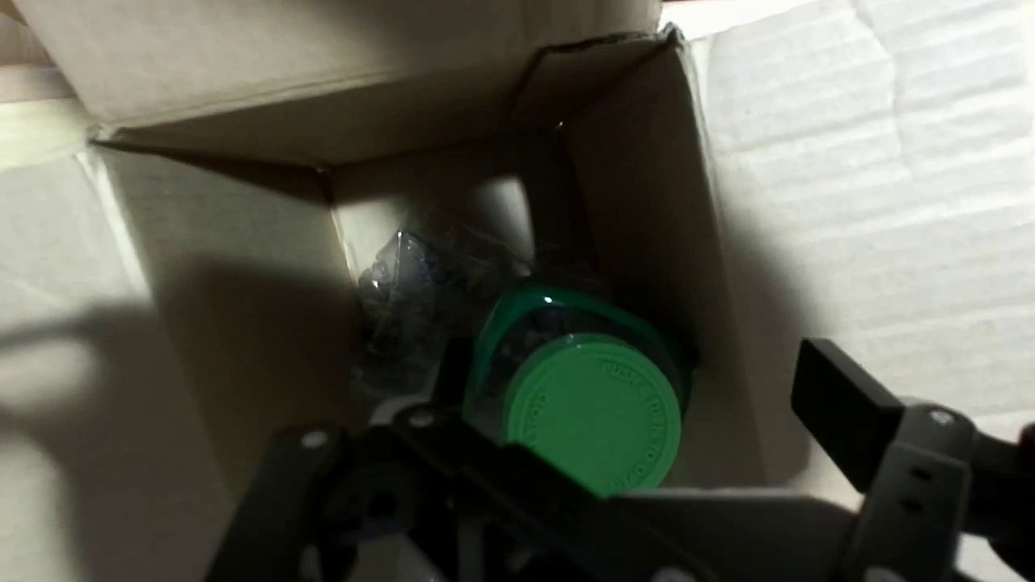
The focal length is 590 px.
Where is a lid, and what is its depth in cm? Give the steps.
Pixel: (591, 411)
Opposite edges: (521, 365), (674, 456)
Apparent span = sqrt((674 - 521)^2 + (456 - 365)^2) = 178 px
Actual span: about 5.8 cm
Distance from the camera = focal length * actual span / apparent span = 590 * 5.8 / 178 = 19.2 cm
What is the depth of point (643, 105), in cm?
21.6
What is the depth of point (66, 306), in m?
0.166
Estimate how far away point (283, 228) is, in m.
0.287
